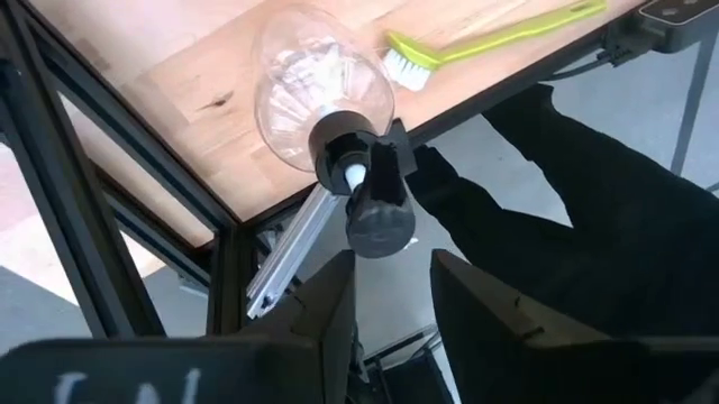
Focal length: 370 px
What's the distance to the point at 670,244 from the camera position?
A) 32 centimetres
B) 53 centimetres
B) 53 centimetres
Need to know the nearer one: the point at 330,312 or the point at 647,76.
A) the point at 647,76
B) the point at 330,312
B) the point at 330,312
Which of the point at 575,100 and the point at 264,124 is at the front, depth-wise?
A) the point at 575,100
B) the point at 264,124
B) the point at 264,124
